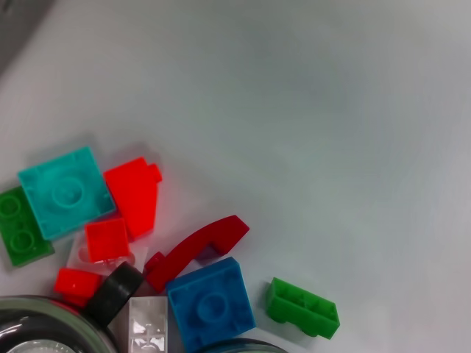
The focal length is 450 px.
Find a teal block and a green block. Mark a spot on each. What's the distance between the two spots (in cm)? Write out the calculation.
Teal block: pixel (66, 190), depth ~ 19.5 cm
Green block: pixel (291, 304), depth ~ 19.5 cm
Difference in the image plane ~ 10.9 cm
Depth difference = 19.5 - 19.5 = 0.0 cm
Distance = sqrt(difference in the image plane**2 + depth difference**2) = sqrt(10.9**2 + 0.0**2) = 10.9 cm
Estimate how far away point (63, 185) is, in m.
0.195
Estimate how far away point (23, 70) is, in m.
0.210
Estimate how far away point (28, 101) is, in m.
0.208
